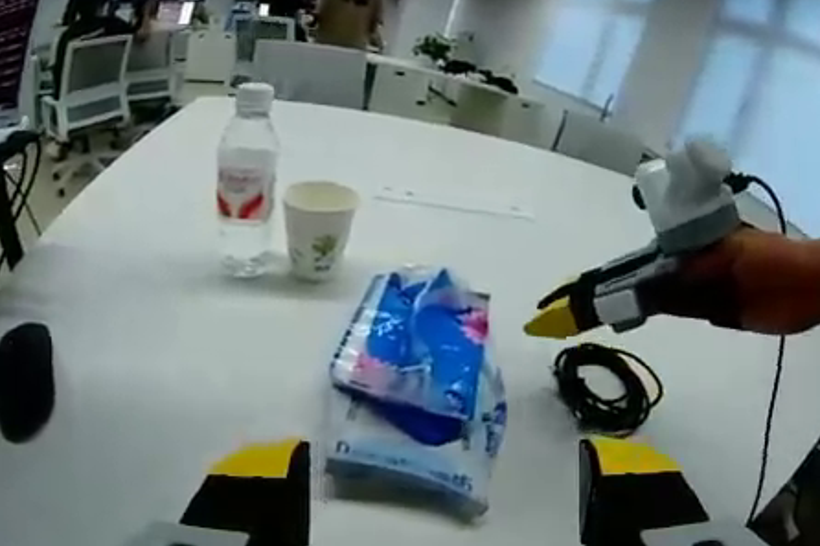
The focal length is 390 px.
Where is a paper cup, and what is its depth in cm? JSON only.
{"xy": [317, 232], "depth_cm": 32.5}
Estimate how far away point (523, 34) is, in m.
4.24
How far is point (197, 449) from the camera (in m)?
0.19
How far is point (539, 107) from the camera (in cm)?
322.5
